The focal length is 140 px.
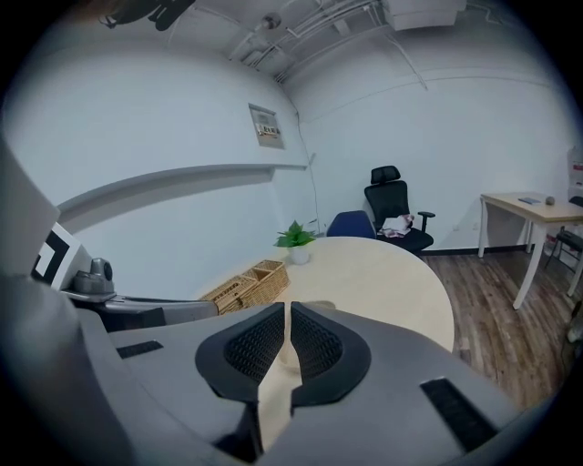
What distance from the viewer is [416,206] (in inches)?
49.14

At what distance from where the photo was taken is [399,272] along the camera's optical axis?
1.188ft

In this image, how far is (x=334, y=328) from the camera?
2.87 inches

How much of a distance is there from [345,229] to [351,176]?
90.9 cm

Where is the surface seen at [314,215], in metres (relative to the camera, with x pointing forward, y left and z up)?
(1.959, -0.358, 0.246)

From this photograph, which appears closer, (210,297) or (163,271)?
(210,297)

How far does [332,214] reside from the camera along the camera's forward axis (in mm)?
1896

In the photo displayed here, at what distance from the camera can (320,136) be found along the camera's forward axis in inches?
64.24

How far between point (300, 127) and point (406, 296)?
7.354 feet

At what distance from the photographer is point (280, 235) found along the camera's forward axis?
1566mm

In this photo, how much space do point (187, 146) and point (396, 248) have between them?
1343mm

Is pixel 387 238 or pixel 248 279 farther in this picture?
pixel 387 238

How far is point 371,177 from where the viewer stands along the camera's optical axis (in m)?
1.35

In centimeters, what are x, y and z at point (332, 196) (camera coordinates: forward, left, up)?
(181.4, -59.1, 49.8)

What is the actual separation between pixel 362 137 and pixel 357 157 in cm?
24.3

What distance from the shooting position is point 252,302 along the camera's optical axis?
1.186ft

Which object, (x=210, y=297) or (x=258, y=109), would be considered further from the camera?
(x=258, y=109)
